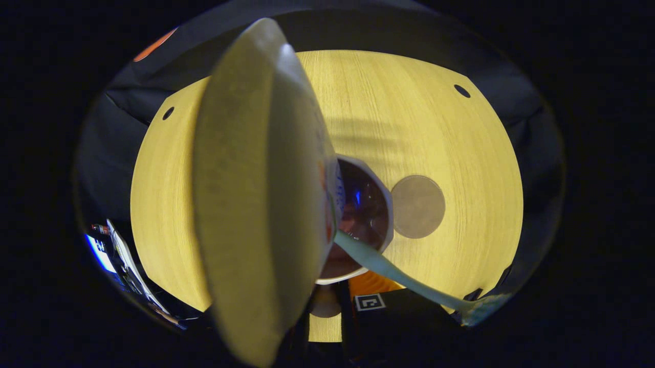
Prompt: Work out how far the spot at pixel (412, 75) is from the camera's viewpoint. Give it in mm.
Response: The depth is 227 mm.

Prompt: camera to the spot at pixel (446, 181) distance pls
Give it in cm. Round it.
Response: Around 19 cm.

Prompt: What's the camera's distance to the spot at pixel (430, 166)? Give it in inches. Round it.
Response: I'd estimate 8 in.

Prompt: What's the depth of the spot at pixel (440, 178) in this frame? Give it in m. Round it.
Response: Roughly 0.20 m from the viewpoint.

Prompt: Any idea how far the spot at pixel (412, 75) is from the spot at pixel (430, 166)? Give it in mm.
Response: Estimated: 238 mm.

